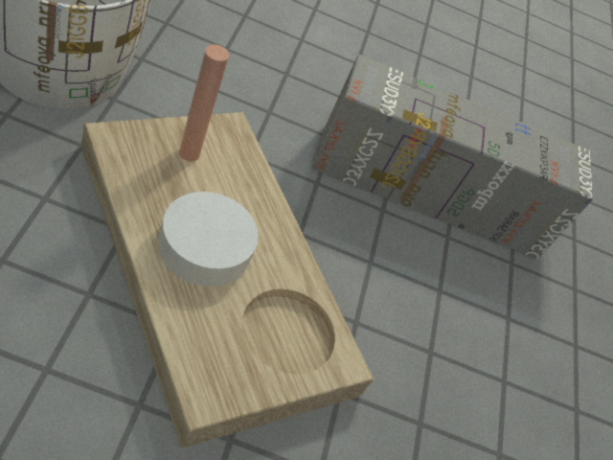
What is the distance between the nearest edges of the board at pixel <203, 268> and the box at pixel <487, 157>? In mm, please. 31
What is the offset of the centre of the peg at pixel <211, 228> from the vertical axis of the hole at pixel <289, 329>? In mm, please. 49
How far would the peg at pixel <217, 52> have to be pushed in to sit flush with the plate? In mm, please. 59
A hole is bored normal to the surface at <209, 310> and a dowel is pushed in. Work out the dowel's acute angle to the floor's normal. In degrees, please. 0
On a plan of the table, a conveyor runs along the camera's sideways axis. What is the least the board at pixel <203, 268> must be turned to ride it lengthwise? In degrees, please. 66
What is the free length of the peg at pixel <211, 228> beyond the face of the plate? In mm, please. 13
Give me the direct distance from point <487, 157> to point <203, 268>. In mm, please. 146
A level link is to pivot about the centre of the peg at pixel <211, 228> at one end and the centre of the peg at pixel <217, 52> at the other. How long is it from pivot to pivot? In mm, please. 52
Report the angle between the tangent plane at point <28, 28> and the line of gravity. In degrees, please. 3
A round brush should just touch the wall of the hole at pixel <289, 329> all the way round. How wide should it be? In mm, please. 39
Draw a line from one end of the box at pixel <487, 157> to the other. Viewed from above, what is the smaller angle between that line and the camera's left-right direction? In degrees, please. 13
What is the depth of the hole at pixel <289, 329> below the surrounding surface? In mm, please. 6
